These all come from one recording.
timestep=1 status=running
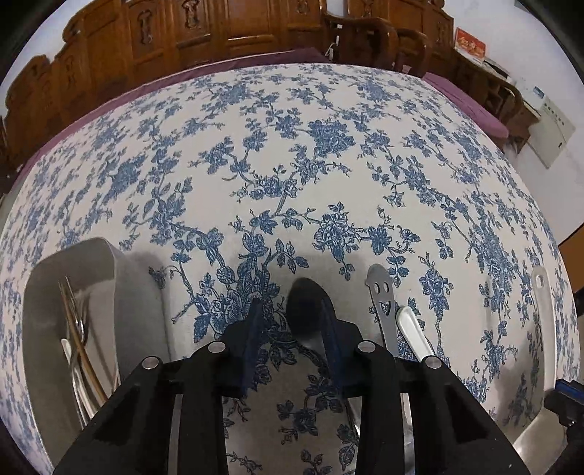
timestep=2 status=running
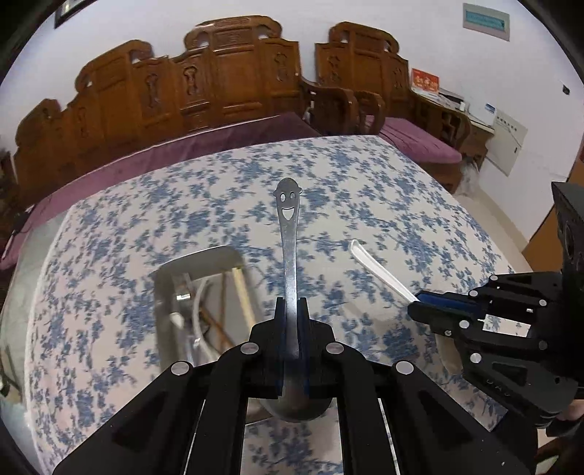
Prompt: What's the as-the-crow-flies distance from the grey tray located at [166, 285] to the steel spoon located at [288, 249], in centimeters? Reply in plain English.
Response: Taking depth into account, the grey tray located at [166, 285] and the steel spoon located at [288, 249] are 21.6 centimetres apart.

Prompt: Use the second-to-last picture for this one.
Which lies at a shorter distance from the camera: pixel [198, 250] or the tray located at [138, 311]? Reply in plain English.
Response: From the camera's viewpoint, the closer of pixel [198, 250] and the tray located at [138, 311] is the tray located at [138, 311].

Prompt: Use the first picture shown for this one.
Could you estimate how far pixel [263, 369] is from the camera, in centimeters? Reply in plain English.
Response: The depth of pixel [263, 369] is 11.7 centimetres.

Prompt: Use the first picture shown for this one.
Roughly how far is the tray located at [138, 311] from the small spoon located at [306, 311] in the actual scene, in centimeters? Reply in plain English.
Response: The tray located at [138, 311] and the small spoon located at [306, 311] sit about 9.6 centimetres from each other.

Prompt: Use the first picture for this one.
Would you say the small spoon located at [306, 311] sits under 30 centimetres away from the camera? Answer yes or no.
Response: Yes.

